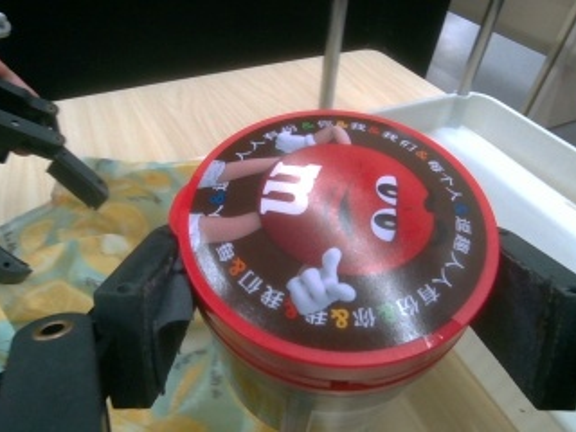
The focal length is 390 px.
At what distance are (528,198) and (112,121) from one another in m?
0.451

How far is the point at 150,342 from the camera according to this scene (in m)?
0.070

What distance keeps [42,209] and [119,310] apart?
0.293m

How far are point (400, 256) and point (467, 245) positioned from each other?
0.015m

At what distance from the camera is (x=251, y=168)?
9.2 cm

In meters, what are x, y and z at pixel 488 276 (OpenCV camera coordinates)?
(0.039, 0.012, 0.076)

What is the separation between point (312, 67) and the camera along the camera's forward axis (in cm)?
59.7

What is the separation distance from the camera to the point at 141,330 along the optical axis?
0.218ft

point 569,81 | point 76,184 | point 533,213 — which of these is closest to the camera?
point 76,184

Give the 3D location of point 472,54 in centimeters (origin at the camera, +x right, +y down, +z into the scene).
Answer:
(17.5, -15.2, 36.7)

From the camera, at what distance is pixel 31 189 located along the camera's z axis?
1.222 feet

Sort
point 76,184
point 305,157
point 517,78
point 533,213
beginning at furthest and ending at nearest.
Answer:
point 517,78, point 533,213, point 76,184, point 305,157

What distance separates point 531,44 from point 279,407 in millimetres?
2010

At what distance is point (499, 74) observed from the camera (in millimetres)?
2223

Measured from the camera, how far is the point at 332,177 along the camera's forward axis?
0.294 feet

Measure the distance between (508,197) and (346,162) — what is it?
1.019 feet

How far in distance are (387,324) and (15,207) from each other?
15.36 inches

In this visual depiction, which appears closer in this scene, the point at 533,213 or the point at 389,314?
the point at 389,314

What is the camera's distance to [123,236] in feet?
0.906

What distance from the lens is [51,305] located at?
22.6 cm

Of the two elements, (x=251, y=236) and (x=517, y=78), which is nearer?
(x=251, y=236)

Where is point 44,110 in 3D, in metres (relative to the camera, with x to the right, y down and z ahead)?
(-0.153, -0.066, 0.245)

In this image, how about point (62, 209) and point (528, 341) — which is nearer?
point (528, 341)
